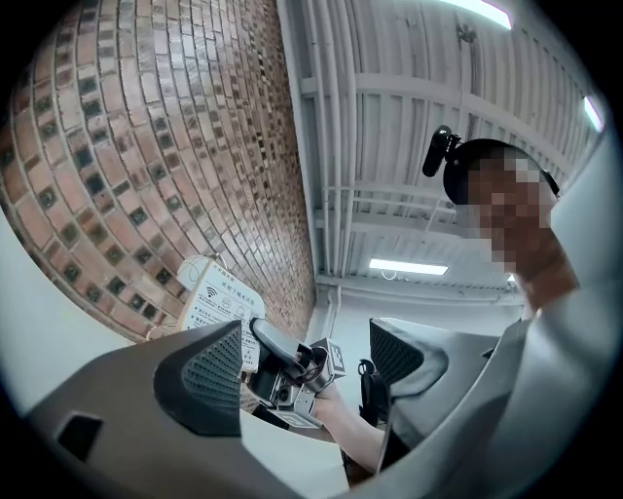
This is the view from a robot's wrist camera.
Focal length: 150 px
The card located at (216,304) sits 163mm from the camera.
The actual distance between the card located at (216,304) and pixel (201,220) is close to 471mm.
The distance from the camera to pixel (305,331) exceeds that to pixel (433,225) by 723mm.
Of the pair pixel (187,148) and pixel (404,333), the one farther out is pixel (187,148).
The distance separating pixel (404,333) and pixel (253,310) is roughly 201mm.
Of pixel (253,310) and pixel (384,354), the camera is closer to pixel (384,354).
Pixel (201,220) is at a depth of 491mm.
